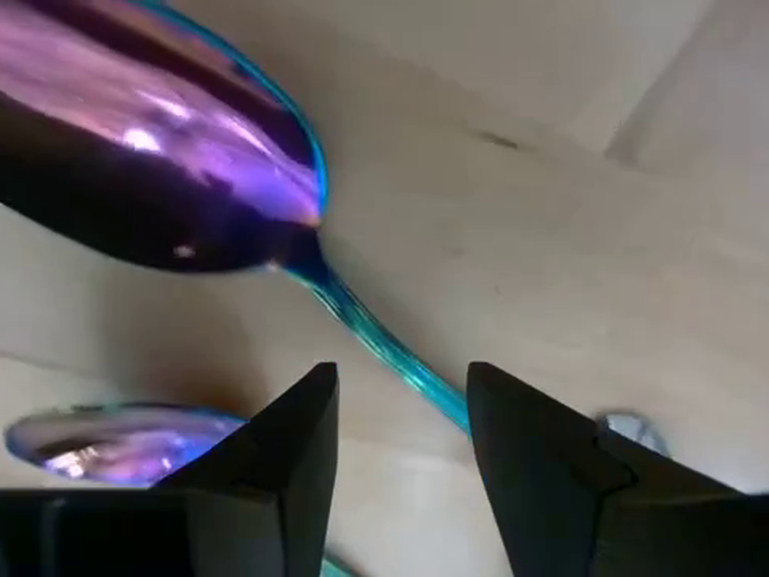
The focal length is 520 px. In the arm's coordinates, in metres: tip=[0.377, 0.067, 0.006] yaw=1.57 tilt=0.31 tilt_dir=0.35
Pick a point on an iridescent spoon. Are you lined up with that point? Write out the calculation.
Iridescent spoon: pixel (85, 103)
Where the gripper would land: (398, 325)
Gap right in the picture ≈ -0.053 m
Gap up in the picture ≈ 0.056 m
Picture right, in the arm's axes = (cos(yaw), sin(yaw)) = (cos(1.57), sin(1.57)) = (0.001, 1.000)
Picture up, in the arm's axes = (-sin(yaw), cos(yaw)) = (-1.000, 0.001)
Move = gap right × picture right + gap up × picture up = -0.053 × (0.001, 1.000) + 0.056 × (-1.000, 0.001) = (-0.056, -0.053) m
Target = tip + move = (0.377, 0.067) + (-0.056, -0.053) = (0.321, 0.014) m
Distance to move = √((-0.056)² + (-0.053)²) = 0.077 m
Lined up (within 0.02 m)? 0.077 ≥ 0.02, so no
